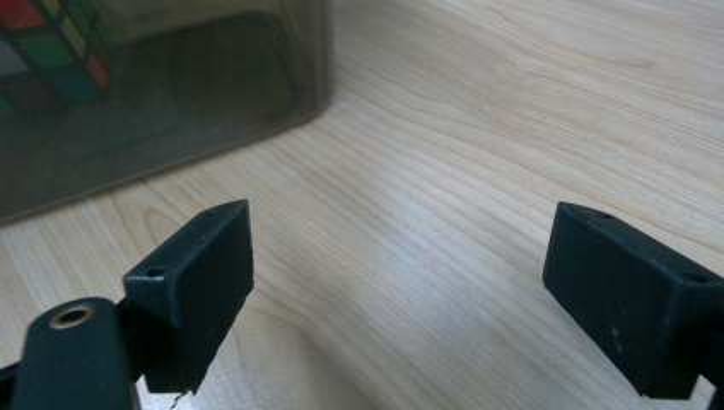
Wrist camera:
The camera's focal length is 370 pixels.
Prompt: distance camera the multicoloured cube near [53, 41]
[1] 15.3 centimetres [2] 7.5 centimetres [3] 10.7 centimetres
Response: 3

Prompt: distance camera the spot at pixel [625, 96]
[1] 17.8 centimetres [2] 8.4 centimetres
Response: 1

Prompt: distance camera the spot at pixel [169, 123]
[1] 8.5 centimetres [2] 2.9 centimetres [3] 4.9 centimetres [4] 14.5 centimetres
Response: 4

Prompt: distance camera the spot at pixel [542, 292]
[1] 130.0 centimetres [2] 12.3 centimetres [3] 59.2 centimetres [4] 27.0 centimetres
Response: 2

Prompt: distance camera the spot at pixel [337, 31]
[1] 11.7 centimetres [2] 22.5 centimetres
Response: 2

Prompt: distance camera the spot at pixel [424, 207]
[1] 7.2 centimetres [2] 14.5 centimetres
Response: 2

